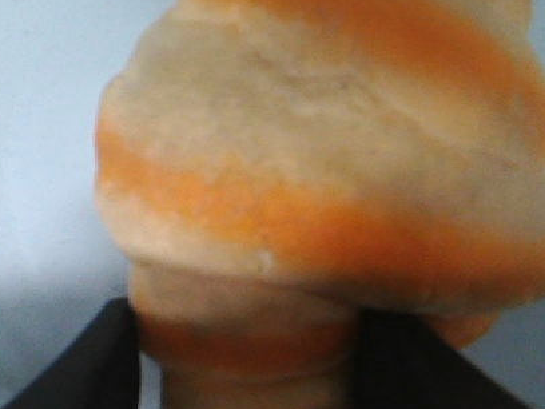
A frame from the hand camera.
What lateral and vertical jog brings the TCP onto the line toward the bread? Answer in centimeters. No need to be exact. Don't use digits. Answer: one centimetre to the right, four centimetres up
